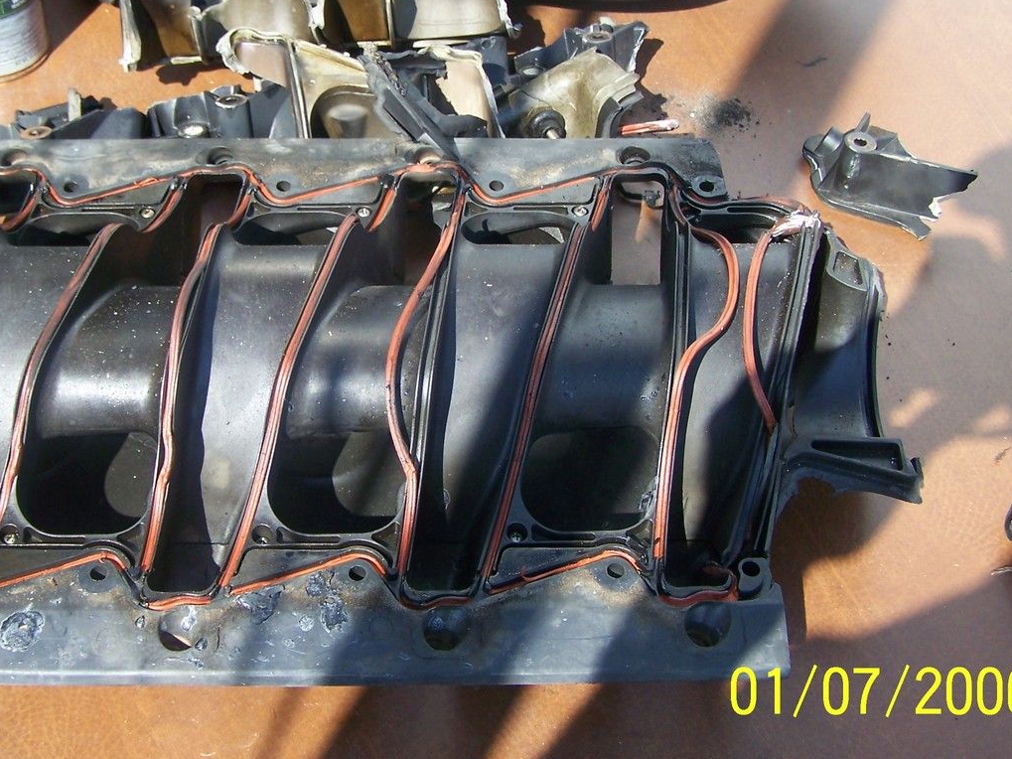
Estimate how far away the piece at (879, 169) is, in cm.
101.3
